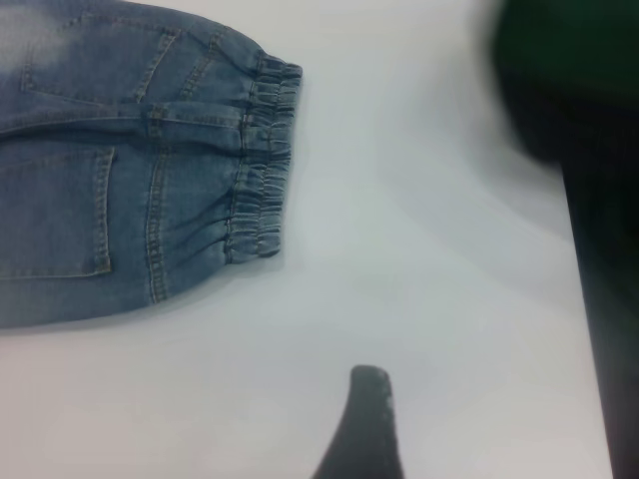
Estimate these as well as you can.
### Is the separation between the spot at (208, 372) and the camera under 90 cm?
Yes

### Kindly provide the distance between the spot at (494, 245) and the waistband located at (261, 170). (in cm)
20.2 cm

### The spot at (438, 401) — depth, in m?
0.421 m

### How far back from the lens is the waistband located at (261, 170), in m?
0.514 m

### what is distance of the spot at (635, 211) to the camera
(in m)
0.518 m

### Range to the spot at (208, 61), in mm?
568 mm

